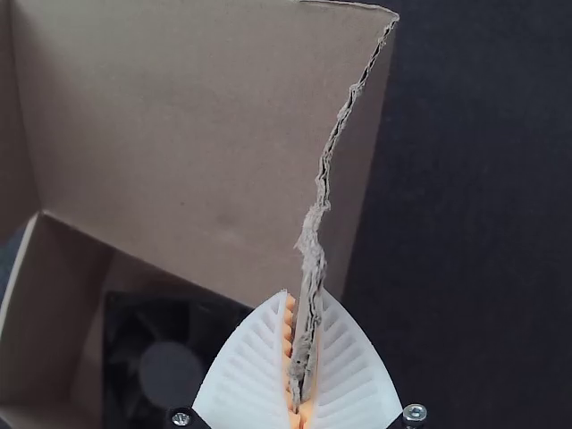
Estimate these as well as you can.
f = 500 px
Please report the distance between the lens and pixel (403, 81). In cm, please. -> ~30.2 cm.
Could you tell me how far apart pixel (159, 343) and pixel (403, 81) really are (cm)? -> ~22.2 cm.
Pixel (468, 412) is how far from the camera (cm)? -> ~24.7 cm.
